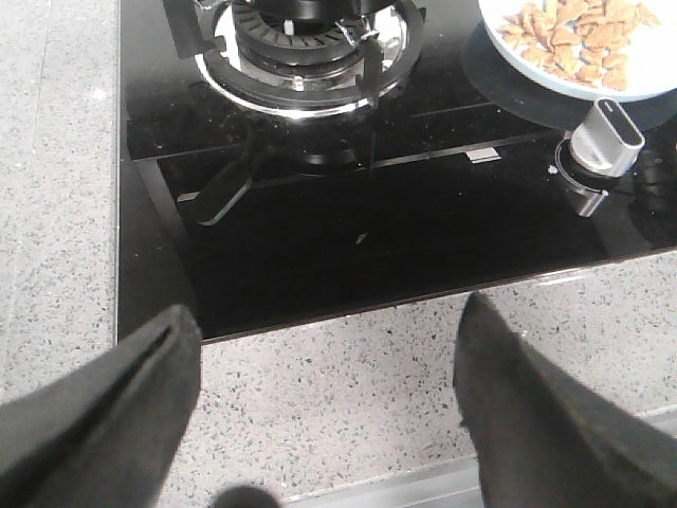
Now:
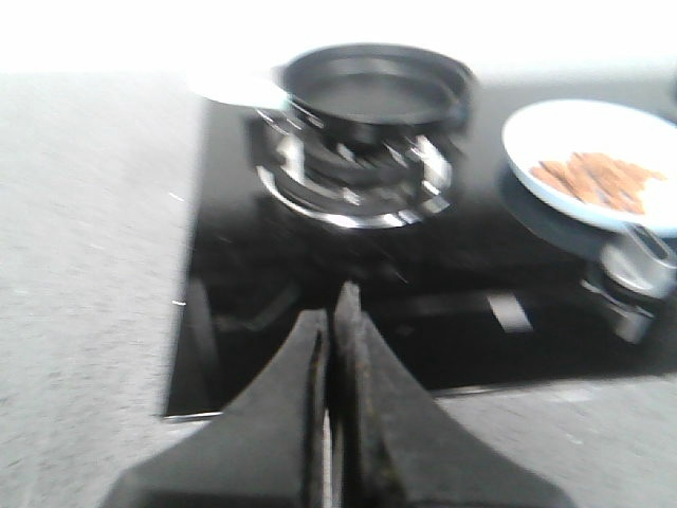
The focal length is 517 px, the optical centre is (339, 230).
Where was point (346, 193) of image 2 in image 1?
[292, 77]
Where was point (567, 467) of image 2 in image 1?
hidden
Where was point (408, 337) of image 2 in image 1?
[365, 242]
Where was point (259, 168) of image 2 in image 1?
[190, 53]
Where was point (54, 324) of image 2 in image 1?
out of view
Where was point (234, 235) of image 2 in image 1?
[173, 138]
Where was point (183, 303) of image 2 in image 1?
[128, 225]
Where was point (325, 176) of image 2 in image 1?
[266, 59]
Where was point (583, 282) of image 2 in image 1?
[544, 161]
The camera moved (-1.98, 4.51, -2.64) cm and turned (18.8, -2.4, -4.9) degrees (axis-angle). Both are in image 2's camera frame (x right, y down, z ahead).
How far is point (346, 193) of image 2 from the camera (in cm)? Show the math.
Match in image 1: (292, 77)
Lens distortion: small
Corrected for the turn = (292, 77) rotated by (-18.8, 2.4, 4.9) degrees = (321, 249)
Parallax in y = 249 - 193 = 56 px
Pixels from centre = 249 - 230 = 19 px
Depth = (focal length * move down - pixels from centre * move ahead) / parallax = (517 * 4.51 - 19 * (-2.64)) / 56 = (2331.67 - (-50.16)) / 56 = 2381.83 / 56 = 42.5 cm
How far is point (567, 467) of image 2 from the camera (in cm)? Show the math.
Match in image 1: hidden, so can't triangulate
Depth ~ 26.9 cm
